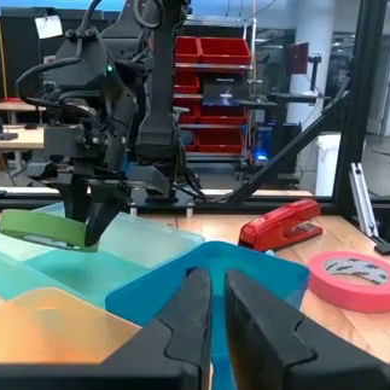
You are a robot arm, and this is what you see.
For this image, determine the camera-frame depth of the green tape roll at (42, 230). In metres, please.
Roughly 0.422 m.
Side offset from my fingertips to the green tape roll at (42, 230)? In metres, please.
Left: 0.164 m.
